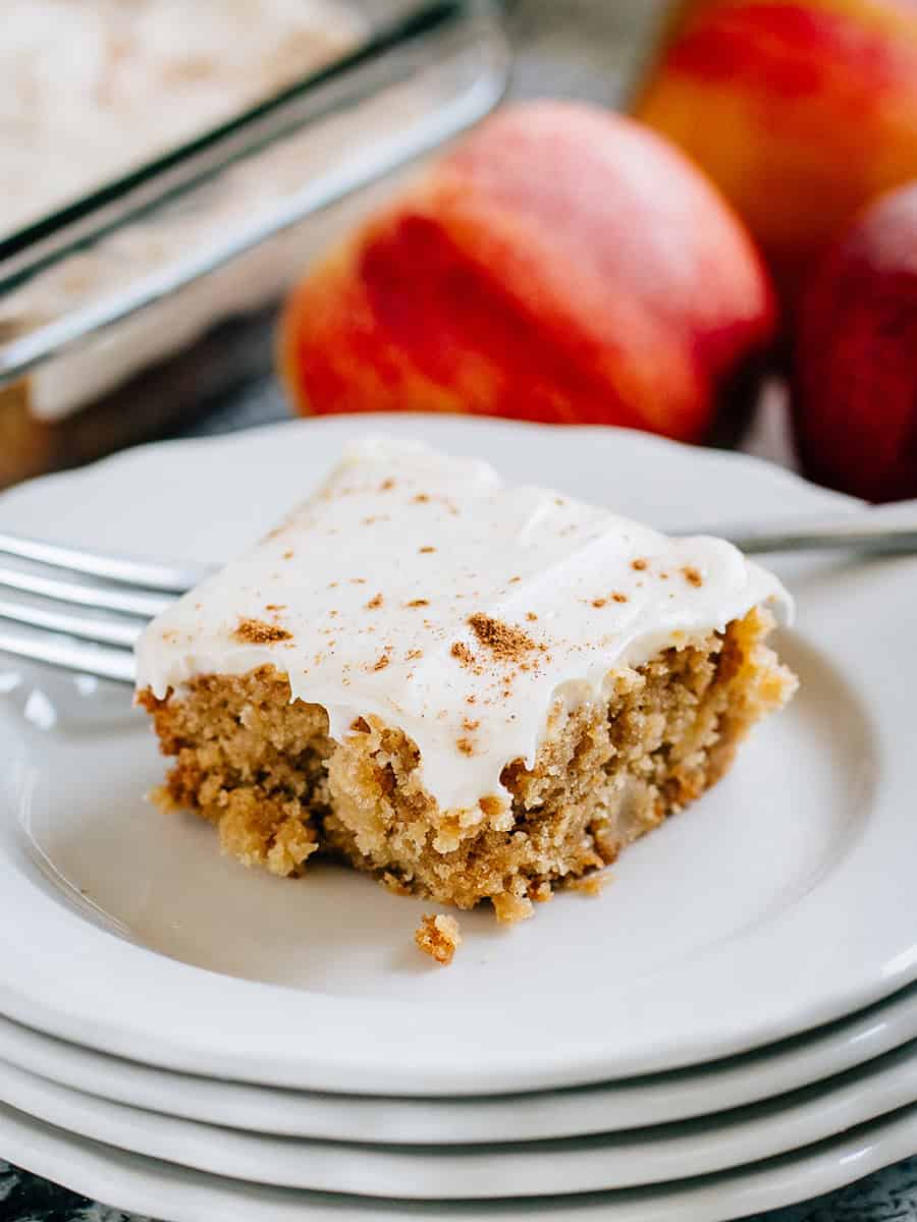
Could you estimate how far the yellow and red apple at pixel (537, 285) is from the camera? about 38.2 centimetres
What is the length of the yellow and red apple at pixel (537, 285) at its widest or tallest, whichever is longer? about 7.8 centimetres
